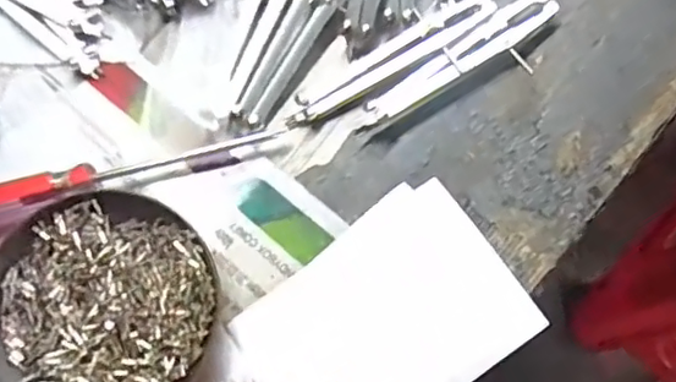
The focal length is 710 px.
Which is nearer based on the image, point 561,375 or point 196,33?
point 196,33

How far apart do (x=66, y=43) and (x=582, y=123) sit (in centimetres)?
28.2

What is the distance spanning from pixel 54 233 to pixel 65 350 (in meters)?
0.058

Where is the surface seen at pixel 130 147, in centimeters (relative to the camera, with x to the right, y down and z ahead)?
(-11.0, -2.3, 38.7)

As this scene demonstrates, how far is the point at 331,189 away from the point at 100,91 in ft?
0.456

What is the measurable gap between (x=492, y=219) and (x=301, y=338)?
11.3 centimetres

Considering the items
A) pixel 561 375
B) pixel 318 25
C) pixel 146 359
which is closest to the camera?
pixel 146 359

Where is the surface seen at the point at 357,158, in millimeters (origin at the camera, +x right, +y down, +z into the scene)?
(11, -17, 376)

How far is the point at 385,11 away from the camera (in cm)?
38.6

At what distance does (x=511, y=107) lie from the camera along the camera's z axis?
373 millimetres

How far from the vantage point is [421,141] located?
0.373m

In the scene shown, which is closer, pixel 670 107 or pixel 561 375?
pixel 670 107

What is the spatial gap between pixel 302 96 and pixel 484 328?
15.5 cm

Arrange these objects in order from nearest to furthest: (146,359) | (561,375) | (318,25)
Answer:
1. (146,359)
2. (318,25)
3. (561,375)

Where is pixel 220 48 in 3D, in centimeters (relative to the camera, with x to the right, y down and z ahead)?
(-6.3, -7.7, 39.4)

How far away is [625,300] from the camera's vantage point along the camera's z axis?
0.781 metres

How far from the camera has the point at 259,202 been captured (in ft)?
1.223

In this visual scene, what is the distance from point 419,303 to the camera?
35.2cm

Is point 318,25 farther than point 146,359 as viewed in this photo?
Yes

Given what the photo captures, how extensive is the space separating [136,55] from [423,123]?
0.535 feet

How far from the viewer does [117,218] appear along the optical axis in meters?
0.363

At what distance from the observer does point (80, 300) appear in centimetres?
35.5

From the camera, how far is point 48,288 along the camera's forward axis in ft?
1.172
